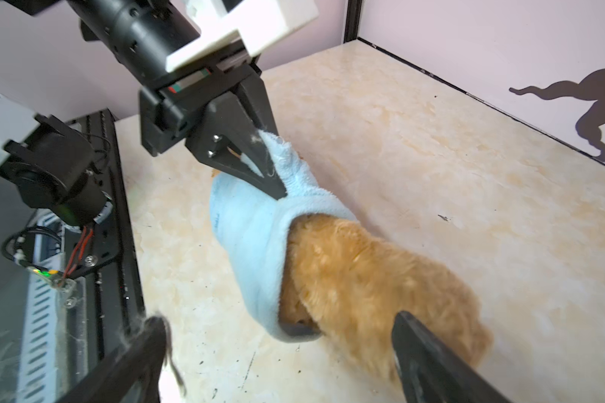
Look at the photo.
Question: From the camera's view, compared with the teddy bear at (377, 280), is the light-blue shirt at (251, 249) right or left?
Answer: left

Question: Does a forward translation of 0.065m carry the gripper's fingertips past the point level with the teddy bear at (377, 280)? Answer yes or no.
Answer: Yes

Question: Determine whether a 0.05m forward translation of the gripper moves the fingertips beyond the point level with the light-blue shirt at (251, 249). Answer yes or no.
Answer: No

